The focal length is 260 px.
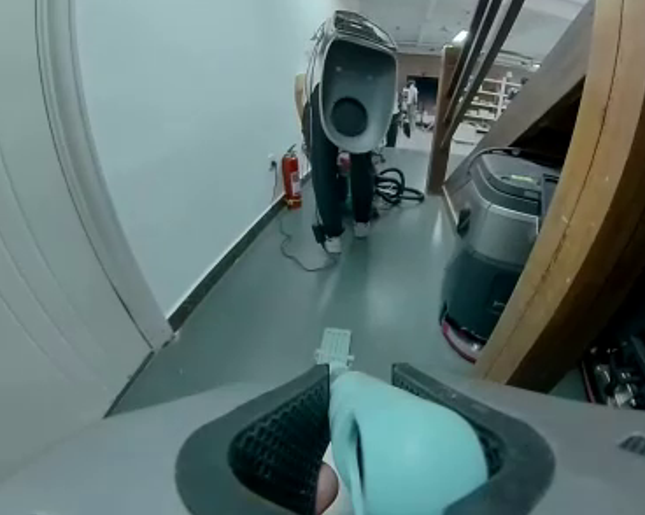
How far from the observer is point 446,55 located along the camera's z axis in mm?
1642

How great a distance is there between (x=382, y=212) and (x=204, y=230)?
4.561 feet

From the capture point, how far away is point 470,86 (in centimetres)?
119.6

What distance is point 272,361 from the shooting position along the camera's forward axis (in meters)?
1.083

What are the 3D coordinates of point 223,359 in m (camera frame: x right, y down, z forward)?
(-0.430, 0.441, 1.095)

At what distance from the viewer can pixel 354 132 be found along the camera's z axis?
1.058 m

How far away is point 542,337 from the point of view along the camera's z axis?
0.419m

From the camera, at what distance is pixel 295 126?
2155 mm

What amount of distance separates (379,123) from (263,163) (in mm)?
1023

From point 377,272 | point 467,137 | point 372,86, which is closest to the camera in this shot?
point 372,86

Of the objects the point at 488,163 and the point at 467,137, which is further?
the point at 467,137

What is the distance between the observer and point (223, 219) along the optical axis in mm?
1488

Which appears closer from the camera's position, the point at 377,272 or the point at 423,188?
the point at 377,272

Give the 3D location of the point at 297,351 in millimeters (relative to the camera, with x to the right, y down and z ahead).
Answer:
(-113, 403, 1118)

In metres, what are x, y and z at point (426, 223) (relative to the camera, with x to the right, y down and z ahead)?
(0.818, -0.267, 1.960)

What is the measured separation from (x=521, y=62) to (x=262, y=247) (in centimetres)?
530.3

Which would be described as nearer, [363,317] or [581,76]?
[581,76]

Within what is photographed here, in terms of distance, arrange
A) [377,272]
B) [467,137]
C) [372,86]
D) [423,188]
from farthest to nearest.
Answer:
[467,137] → [423,188] → [377,272] → [372,86]

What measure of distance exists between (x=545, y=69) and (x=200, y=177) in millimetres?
1519

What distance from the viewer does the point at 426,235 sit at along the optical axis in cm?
181.4

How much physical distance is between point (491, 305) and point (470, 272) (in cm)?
14.3

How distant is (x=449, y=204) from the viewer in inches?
81.06

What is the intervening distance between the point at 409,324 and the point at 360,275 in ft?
1.394
